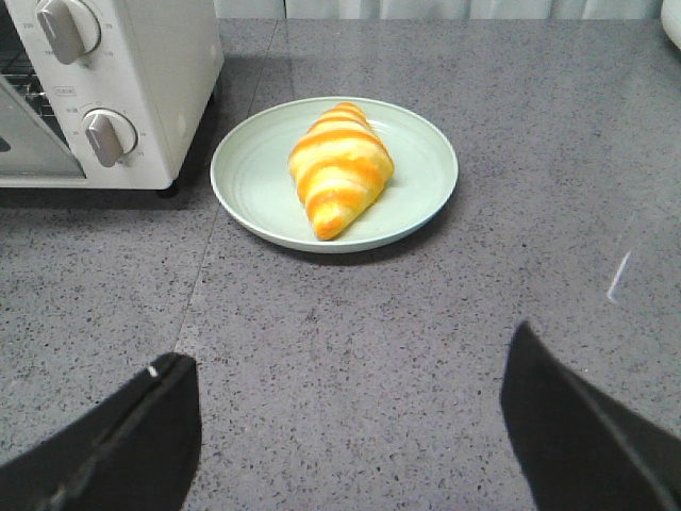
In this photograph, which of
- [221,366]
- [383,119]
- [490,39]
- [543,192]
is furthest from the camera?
[490,39]

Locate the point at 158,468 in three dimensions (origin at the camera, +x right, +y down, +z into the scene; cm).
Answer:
(-3.2, 4.0, 9.4)

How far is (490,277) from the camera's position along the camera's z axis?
36.7 centimetres

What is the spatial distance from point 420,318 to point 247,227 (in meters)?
0.137

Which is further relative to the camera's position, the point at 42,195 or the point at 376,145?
the point at 42,195

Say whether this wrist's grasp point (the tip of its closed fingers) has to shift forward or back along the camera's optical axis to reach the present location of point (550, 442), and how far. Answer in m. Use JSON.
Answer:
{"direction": "back", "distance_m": 0.025}

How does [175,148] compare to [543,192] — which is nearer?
[175,148]

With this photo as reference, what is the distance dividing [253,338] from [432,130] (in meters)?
0.238

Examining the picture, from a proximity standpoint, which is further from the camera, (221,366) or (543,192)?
(543,192)

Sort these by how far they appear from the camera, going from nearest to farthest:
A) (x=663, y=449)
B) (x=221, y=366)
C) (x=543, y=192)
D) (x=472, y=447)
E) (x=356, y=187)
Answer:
(x=663, y=449) < (x=472, y=447) < (x=221, y=366) < (x=356, y=187) < (x=543, y=192)

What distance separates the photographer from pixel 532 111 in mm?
519

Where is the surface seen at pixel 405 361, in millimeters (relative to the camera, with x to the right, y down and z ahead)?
(42, 72, 320)

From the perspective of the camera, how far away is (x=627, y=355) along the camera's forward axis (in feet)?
1.053

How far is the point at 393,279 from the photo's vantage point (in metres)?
0.368

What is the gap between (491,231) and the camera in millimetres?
400

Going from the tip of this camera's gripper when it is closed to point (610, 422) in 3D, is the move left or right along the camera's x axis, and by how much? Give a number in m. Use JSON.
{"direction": "right", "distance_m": 0.038}

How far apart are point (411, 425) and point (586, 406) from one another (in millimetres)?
220

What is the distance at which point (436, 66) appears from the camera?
590 millimetres

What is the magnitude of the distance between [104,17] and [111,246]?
6.45 inches

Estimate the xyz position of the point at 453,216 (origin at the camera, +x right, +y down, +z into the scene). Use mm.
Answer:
(92, -21, 412)

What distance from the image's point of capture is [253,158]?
1.493 ft

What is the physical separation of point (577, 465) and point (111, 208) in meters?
0.412

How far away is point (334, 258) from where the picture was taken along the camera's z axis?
0.383m

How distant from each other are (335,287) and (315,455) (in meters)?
0.117

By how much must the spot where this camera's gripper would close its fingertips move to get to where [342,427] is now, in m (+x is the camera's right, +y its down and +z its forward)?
(0.000, 0.070, 0.175)

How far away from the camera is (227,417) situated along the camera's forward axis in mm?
297

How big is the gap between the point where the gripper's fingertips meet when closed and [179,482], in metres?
0.039
